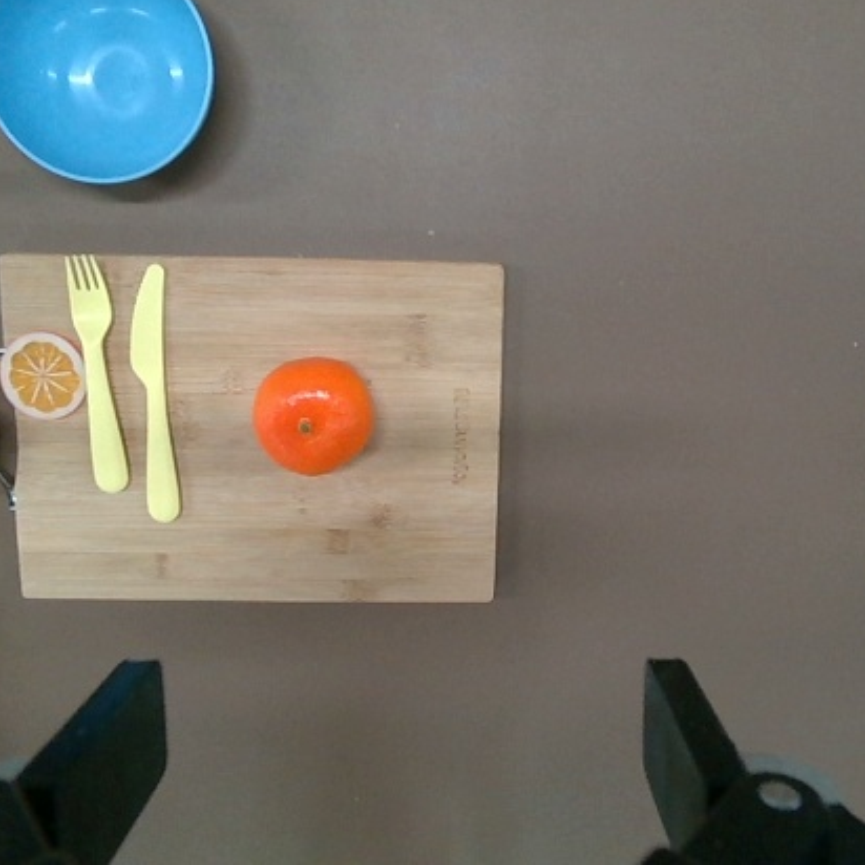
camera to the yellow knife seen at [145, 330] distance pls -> 53.2 cm
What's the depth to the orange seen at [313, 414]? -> 49.1 cm
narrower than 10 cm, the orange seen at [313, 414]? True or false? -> True
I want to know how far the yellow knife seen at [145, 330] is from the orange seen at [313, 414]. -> 13.5 cm
